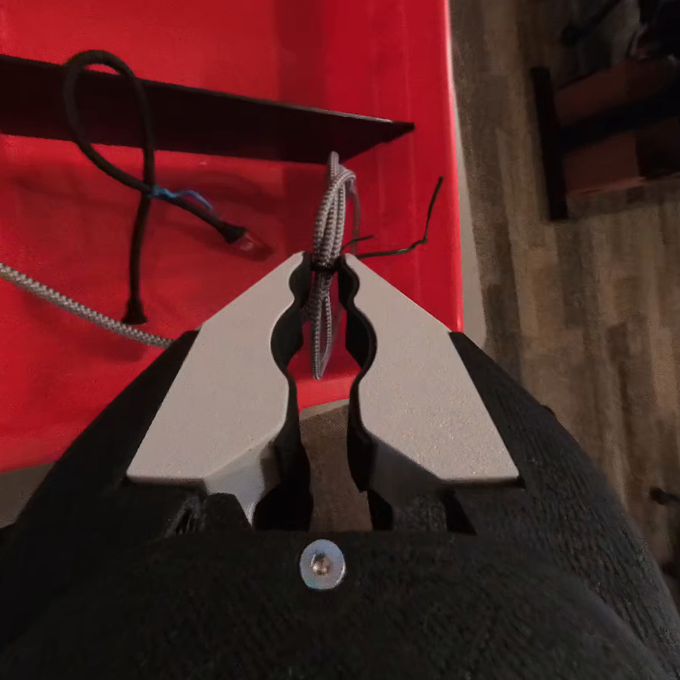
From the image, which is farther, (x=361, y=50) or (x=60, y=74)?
(x=361, y=50)

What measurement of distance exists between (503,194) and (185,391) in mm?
1490

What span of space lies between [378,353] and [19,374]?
18.0 centimetres

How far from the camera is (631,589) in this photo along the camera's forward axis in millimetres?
57

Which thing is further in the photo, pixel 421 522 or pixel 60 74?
pixel 60 74

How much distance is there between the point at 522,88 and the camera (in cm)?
133.3

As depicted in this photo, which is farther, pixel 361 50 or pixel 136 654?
pixel 361 50

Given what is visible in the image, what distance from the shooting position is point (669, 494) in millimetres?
1936

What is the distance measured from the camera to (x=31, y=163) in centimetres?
18.6

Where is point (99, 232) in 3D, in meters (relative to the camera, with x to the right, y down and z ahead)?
(-0.133, -0.060, 0.206)

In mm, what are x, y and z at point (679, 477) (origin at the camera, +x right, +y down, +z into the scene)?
(1624, 638, 2057)

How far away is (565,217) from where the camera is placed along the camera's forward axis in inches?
58.14

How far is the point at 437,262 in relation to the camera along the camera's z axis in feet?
0.669

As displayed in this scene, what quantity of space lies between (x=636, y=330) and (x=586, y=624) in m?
2.158

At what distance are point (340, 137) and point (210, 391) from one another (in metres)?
0.181

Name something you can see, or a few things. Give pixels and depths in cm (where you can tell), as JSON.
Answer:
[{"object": "coiled grey braided usb-c cable", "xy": [331, 209]}, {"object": "black divider plate", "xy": [212, 123], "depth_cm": 17.8}, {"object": "black cable", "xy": [141, 149]}]

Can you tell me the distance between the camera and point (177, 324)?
231 mm

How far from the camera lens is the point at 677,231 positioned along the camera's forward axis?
74.90 inches
